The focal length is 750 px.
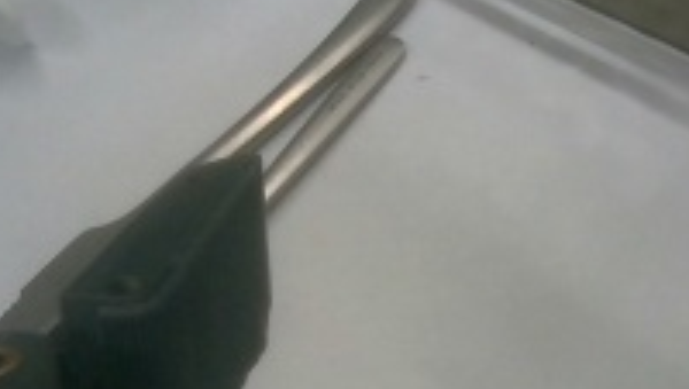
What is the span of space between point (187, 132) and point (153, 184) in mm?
22

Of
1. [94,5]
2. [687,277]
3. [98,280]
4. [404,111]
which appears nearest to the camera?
[98,280]

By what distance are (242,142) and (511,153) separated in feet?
0.28

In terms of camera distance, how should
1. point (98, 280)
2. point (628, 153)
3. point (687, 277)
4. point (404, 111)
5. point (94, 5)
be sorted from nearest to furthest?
point (98, 280), point (687, 277), point (628, 153), point (404, 111), point (94, 5)

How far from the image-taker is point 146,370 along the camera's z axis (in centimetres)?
6.8

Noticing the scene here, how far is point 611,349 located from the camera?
17.8 cm

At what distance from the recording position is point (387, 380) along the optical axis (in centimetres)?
19.0

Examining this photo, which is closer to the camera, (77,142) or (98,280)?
(98,280)

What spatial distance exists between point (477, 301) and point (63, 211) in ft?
0.46

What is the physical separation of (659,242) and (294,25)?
0.499 ft

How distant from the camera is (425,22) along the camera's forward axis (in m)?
0.26

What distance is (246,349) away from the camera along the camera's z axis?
0.299 ft

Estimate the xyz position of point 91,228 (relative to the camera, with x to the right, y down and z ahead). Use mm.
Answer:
(-77, 10, 244)

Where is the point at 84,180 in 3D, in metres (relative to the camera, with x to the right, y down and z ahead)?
(-0.084, -0.005, 0.259)

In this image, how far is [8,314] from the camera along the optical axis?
23.3cm

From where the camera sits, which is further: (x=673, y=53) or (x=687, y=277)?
(x=673, y=53)

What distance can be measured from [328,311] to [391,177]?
0.148 ft

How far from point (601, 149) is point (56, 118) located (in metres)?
0.19

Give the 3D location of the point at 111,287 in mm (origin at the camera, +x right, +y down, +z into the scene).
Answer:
(-20, 8, 71)

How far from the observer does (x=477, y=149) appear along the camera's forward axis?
221 mm

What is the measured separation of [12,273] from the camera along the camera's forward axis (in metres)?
0.24

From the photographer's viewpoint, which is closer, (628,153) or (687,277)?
(687,277)

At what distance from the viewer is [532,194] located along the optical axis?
0.681 ft
